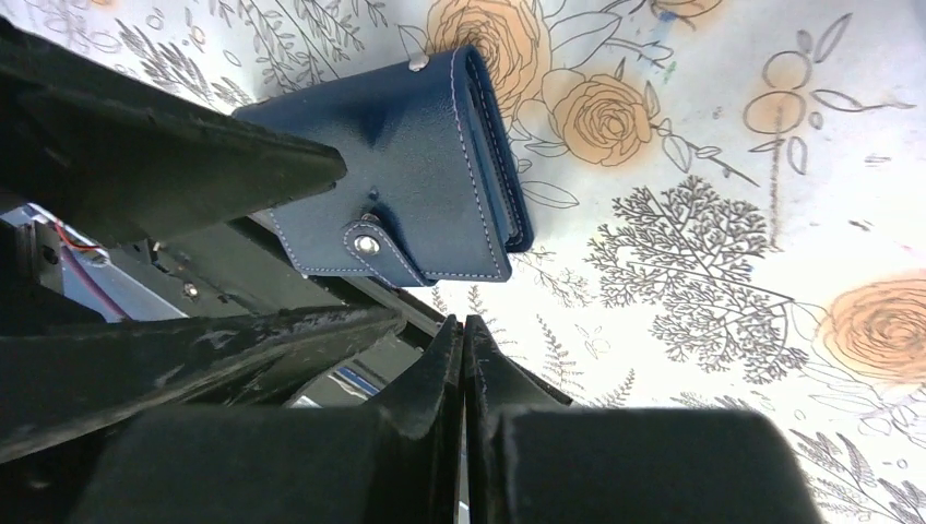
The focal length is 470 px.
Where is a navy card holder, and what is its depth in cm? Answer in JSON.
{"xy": [419, 223], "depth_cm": 16.9}
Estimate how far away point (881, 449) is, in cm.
16.1
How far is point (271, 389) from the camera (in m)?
0.119
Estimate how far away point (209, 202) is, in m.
0.139
